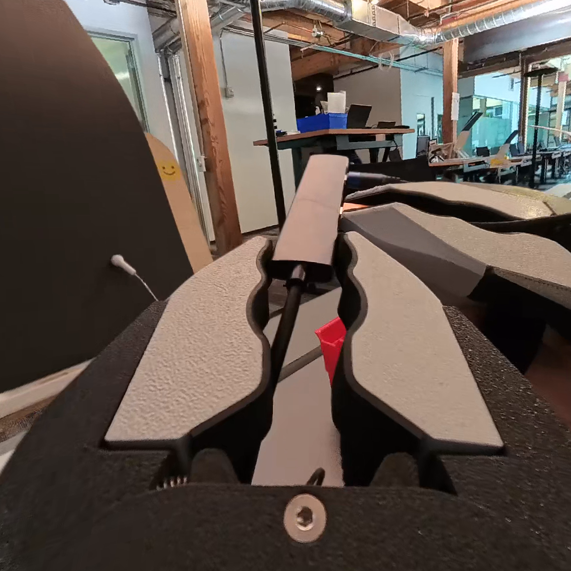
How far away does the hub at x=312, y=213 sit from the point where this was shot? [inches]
5.4
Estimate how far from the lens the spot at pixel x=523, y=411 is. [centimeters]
6.7
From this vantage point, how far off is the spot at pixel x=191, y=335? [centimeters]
8.6
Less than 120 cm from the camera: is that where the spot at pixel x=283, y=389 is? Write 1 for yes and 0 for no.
1
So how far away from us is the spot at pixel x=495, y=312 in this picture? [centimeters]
13.0
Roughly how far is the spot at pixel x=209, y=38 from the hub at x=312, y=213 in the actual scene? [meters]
3.295
